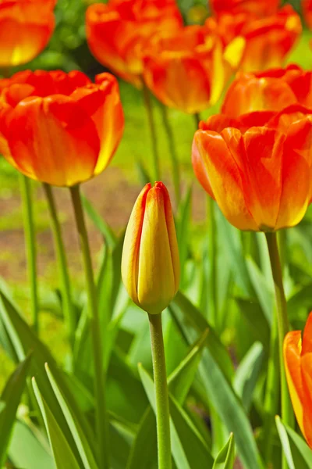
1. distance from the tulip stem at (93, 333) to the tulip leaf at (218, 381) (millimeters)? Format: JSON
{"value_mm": 77}
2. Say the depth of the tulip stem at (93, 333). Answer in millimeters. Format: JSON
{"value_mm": 643}
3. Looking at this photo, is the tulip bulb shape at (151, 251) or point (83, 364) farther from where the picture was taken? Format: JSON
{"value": "point (83, 364)"}
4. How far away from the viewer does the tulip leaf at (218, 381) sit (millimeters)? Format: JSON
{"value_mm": 643}
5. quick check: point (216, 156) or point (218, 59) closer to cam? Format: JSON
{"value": "point (216, 156)"}
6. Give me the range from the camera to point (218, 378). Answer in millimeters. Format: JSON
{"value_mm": 643}
